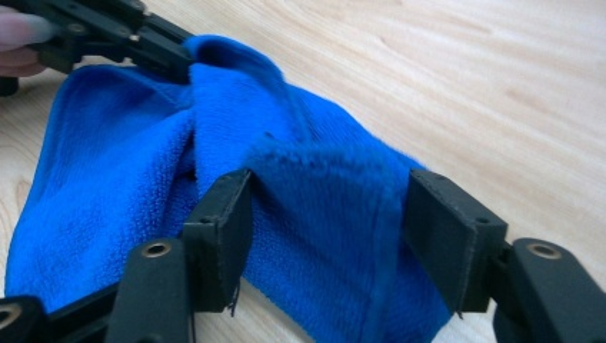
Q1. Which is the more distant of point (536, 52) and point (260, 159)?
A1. point (536, 52)

